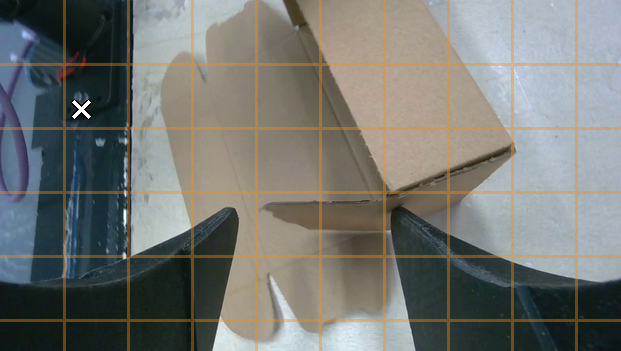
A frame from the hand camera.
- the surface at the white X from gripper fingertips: 30.4 centimeters
